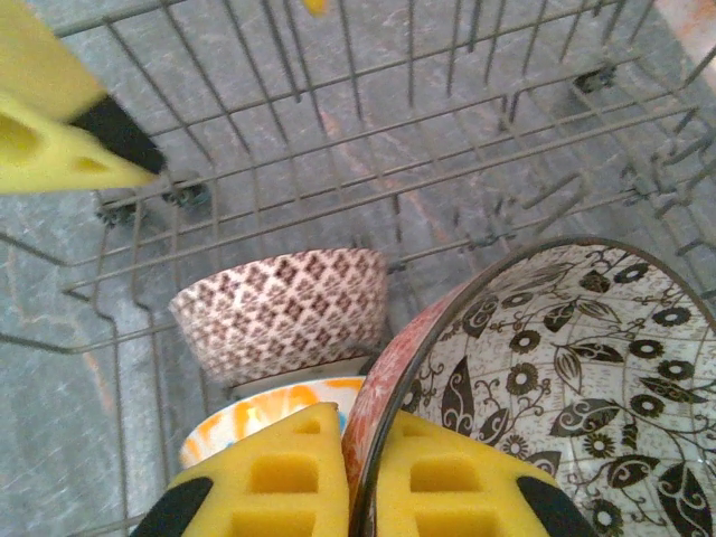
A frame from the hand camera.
Operator: Give the 3D distance separating the surface at (74, 307) and the mauve lattice bowl located at (285, 313). Measure in mm. Reply in plain English.
Robot: The surface at (74, 307) and the mauve lattice bowl located at (285, 313) are 239 millimetres apart.
Operator: Checking: how far is the mauve lattice bowl located at (285, 313) from my camera right now in mm? Reply in plain English.
Robot: The camera's distance to the mauve lattice bowl located at (285, 313) comes out to 186 millimetres.
Operator: Let me know the depth of the surface at (614, 505). Measure in mm. Reply in plain English.
Robot: The surface at (614, 505) appears at a camera distance of 129 millimetres.
Operator: Estimate how far from the lens the surface at (194, 368) is. Measure in mm. Reply in plain English.
Robot: From the lens, the surface at (194, 368) is about 308 millimetres away.
Operator: camera distance: the surface at (281, 101) less than the surface at (317, 192)? Write 1 for yes and 0 for no.
Robot: 0
Operator: Is distance camera to the surface at (304, 307) smaller than 400 millimetres? Write 1 for yes and 0 for no.
Robot: 1
